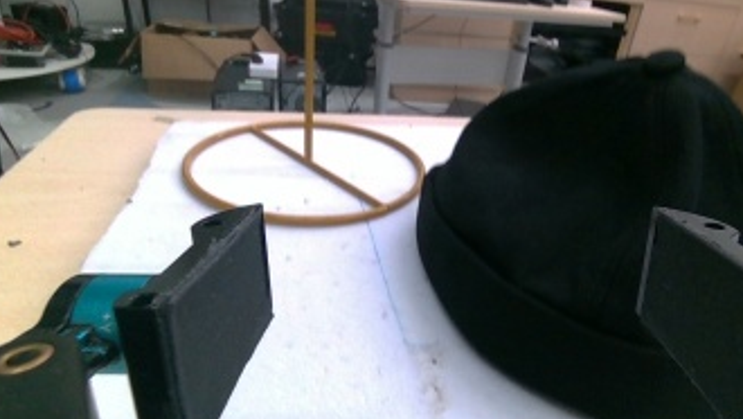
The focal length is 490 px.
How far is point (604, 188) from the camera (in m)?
0.197
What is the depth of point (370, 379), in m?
0.183
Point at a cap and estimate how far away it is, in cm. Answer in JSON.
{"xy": [618, 138], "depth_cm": 20.3}
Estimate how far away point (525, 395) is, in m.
0.184
